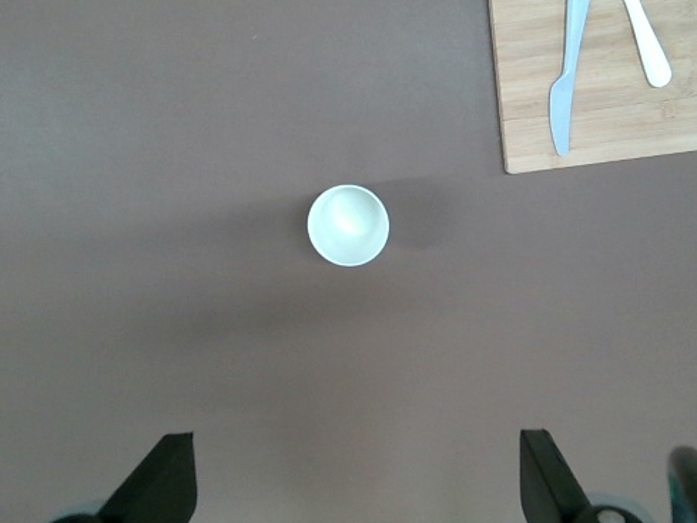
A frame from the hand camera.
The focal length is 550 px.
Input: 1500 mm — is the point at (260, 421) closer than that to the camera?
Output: Yes
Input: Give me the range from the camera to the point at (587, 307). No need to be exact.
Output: 589 mm
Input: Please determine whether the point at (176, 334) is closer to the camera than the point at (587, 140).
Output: No
